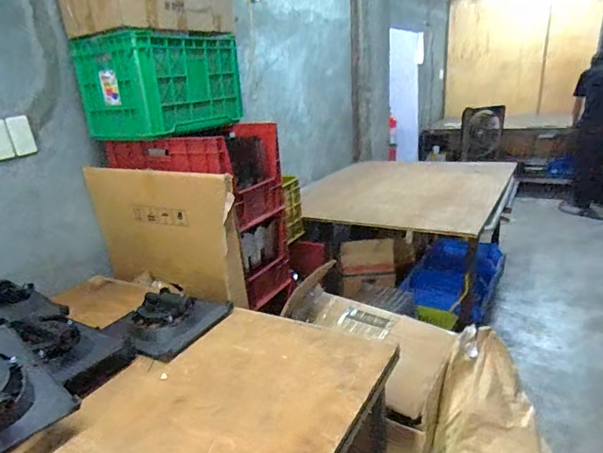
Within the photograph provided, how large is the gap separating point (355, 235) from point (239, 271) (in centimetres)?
109.6

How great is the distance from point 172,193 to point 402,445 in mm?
985

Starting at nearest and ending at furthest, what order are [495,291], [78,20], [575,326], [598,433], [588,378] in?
[78,20], [598,433], [588,378], [575,326], [495,291]

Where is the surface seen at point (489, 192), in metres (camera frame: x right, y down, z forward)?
(0.977, -0.173, 2.370)

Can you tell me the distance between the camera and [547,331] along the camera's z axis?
2.386 meters

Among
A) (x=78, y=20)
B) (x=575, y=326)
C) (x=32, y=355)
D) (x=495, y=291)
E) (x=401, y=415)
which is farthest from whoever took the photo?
(x=495, y=291)

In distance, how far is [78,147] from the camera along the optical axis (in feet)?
5.062

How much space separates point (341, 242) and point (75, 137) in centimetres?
134.2

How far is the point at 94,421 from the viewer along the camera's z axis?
2.870ft

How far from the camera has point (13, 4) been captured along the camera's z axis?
4.509 ft

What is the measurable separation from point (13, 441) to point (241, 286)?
703 mm

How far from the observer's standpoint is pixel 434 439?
55.46 inches

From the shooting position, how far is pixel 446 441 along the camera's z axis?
1.366m

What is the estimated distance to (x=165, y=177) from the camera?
1.345 metres

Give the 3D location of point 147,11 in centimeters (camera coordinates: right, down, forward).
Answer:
(-48.1, -67.0, 141.9)

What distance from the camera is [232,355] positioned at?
1.090m

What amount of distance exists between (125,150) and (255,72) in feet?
3.202

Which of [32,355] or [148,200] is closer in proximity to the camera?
[32,355]

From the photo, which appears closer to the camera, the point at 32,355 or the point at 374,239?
the point at 32,355

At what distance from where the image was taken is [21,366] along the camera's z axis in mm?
841

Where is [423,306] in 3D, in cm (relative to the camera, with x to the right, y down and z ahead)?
(57.5, 38.1, 209.8)

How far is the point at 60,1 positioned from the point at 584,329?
9.080 feet

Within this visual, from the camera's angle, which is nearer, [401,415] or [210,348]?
[210,348]
